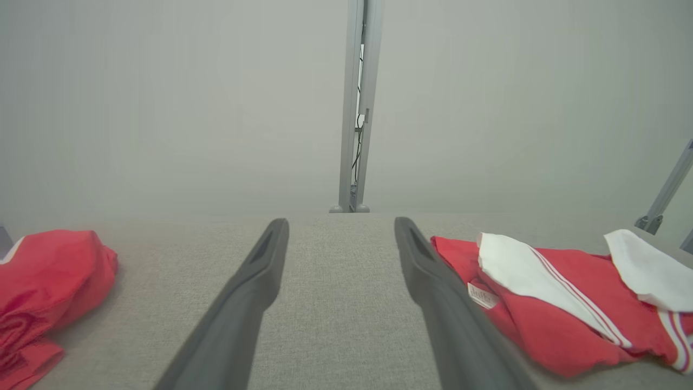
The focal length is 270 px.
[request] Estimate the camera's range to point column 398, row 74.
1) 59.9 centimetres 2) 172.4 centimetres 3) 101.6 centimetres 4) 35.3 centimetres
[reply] 1
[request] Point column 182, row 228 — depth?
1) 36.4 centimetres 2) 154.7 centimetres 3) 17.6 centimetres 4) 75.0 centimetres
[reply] 1
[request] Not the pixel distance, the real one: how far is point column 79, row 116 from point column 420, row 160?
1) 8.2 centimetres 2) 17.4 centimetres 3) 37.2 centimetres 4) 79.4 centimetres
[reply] 4
